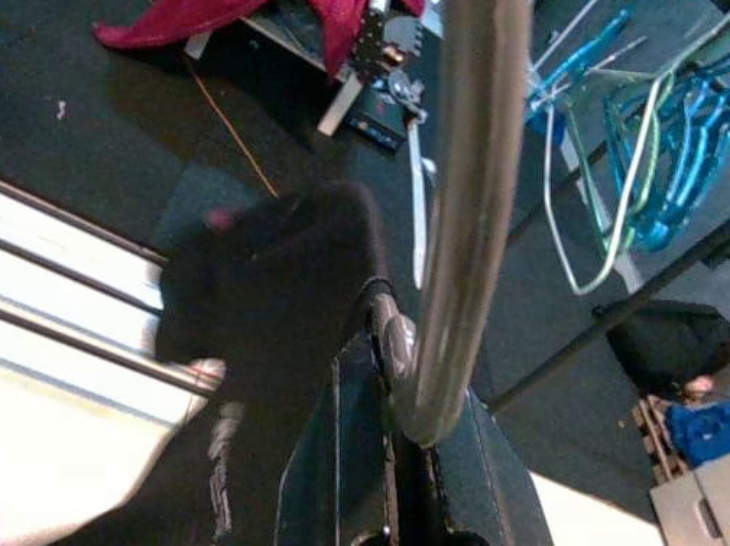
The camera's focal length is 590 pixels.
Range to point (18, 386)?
~81.7 centimeters.
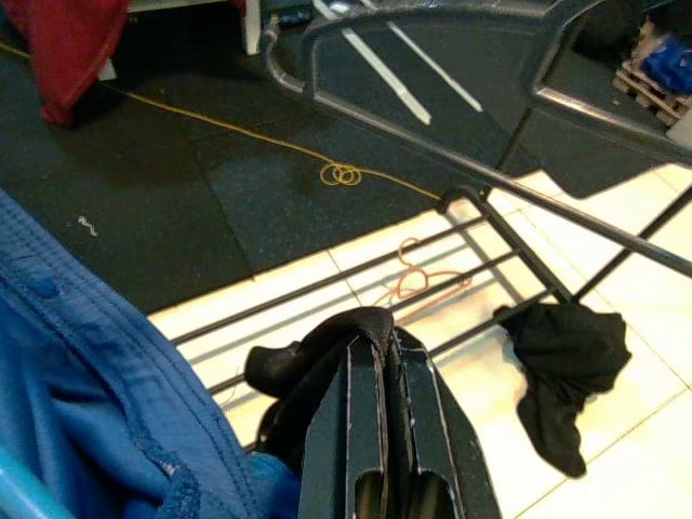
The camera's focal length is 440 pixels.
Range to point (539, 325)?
~84.4 centimeters.
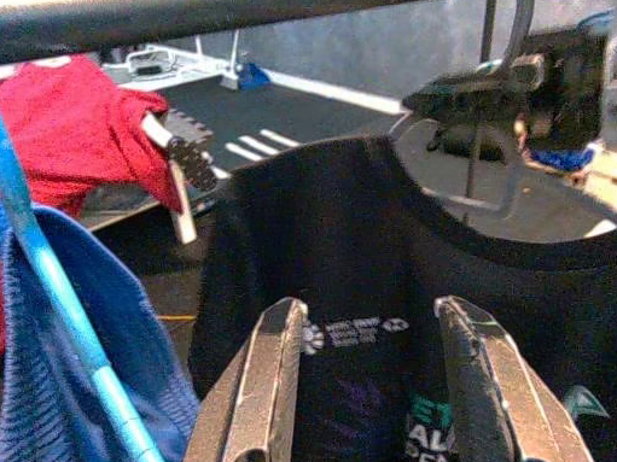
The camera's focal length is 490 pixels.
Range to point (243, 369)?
~8.5 centimeters.
